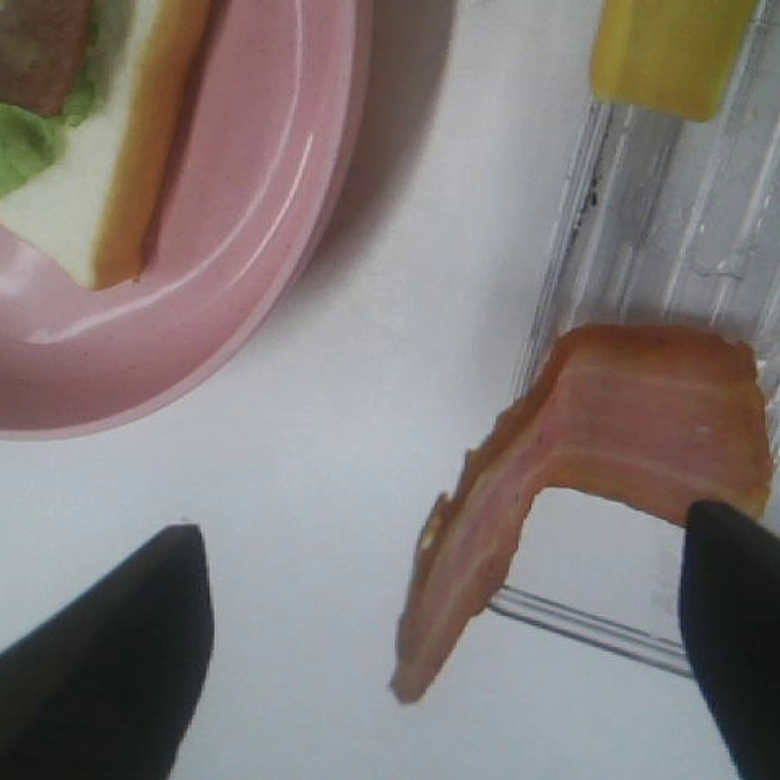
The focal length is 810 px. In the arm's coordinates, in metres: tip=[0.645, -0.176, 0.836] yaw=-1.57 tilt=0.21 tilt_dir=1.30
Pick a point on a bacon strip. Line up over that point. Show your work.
Bacon strip: at (645, 418)
Spot straight below the gripper: (434, 566)
Gap right in the picture ≈ 0.036 m
Gap up in the picture ≈ -0.005 m, after correcting for the viewing angle (in raw pixels, the point is above the landing spot)
Picture right, in the arm's axes = (cos(yaw), sin(yaw)) = (cos(-1.57), sin(-1.57)) = (0.001, -1.000)
Picture up, in the arm's axes = (-sin(yaw), cos(yaw)) = (1.000, 0.001)
Move = gap right × picture right + gap up × picture up = 0.036 × (0.001, -1.000) + (-0.005) × (1.000, 0.001) = (-0.005, -0.036) m
New position = tip + move = (0.645, -0.176) + (-0.005, -0.036) = (0.640, -0.212) m
Length of the move = √((-0.005)² + (-0.036)²) = 0.036 m
Lined up to begin with (within 0.02 m)? 0.036 ≥ 0.02, so no
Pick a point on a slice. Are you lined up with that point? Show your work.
Slice: at (85, 212)
Spot straight below the gripper: (434, 566)
Gap right in the picture ≈ -0.097 m
Gap up in the picture ≈ 0.040 m
Picture right, in the arm's axes = (cos(yaw), sin(yaw)) = (cos(-1.57), sin(-1.57)) = (0.001, -1.000)
Picture up, in the arm's axes = (-sin(yaw), cos(yaw)) = (1.000, 0.001)
Move = gap right × picture right + gap up × picture up = -0.097 × (0.001, -1.000) + 0.040 × (1.000, 0.001) = (0.040, 0.097) m
New position = tip + move = (0.645, -0.176) + (0.040, 0.097) = (0.685, -0.079) m
Length of the move = √(0.040² + 0.097²) = 0.105 m
Lined up (within 0.02 m)? 0.105 ≥ 0.02, so no
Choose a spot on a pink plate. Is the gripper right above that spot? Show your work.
Pink plate: at (20, 353)
Spot straight below the gripper: (434, 566)
Gap right in the picture ≈ -0.132 m
Gap up in the picture ≈ -0.002 m
Picture right, in the arm's axes = (cos(yaw), sin(yaw)) = (cos(-1.57), sin(-1.57)) = (0.001, -1.000)
Picture up, in the arm's axes = (-sin(yaw), cos(yaw)) = (1.000, 0.001)
Move = gap right × picture right + gap up × picture up = -0.132 × (0.001, -1.000) + (-0.002) × (1.000, 0.001) = (-0.002, 0.132) m
New position = tip + move = (0.645, -0.176) + (-0.002, 0.132) = (0.643, -0.044) m
Length of the move = √((-0.002)² + 0.132²) = 0.132 m
Lined up (within 0.02 m)? 0.132 ≥ 0.02, so no
